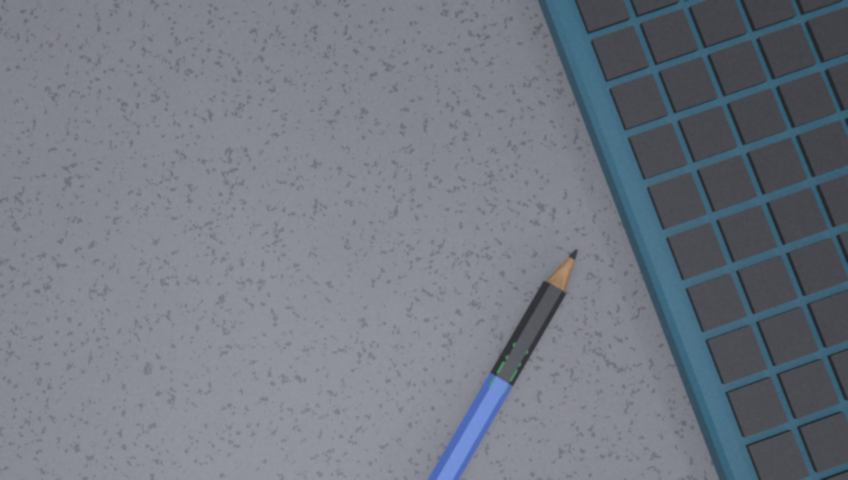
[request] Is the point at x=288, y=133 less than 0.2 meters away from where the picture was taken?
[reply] no
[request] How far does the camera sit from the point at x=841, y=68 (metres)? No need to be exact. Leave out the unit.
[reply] 0.30
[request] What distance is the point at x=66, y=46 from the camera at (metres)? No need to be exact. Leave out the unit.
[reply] 0.32
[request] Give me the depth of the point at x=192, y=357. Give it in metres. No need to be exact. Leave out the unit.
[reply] 0.31
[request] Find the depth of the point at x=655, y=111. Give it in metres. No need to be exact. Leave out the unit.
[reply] 0.30
